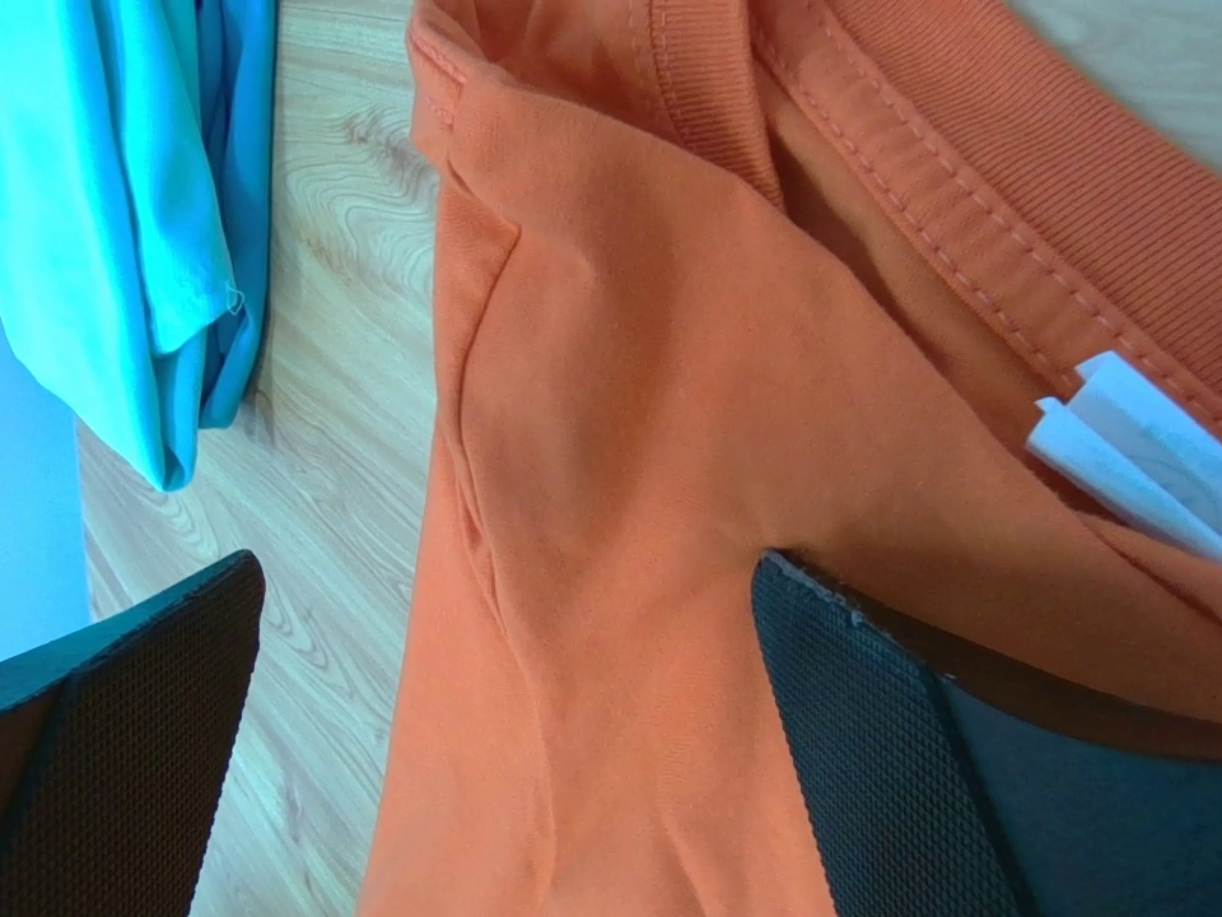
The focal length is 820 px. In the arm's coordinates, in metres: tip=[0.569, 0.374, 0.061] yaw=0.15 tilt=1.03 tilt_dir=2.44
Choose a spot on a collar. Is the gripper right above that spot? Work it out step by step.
Collar: at (1052, 229)
Spot straight below the gripper: (572, 534)
Offset right in the picture ≈ 0.073 m
Offset up in the picture ≈ 0.053 m
Picture right, in the arm's axes = (cos(yaw), sin(yaw)) = (cos(0.15), sin(0.15)) = (0.989, 0.149)
Picture up, in the arm's axes = (-sin(yaw), cos(yaw)) = (-0.149, 0.989)
Move = offset right × picture right + offset up × picture up = 0.073 × (0.989, 0.149) + 0.053 × (-0.149, 0.989) = (0.064, 0.063) m
Target = tip + move = (0.569, 0.374) + (0.064, 0.063) = (0.633, 0.437) m
Distance to move = √(0.064² + 0.063²) = 0.090 m
Lined up (within 0.02 m)? 0.090 ≥ 0.02, so no
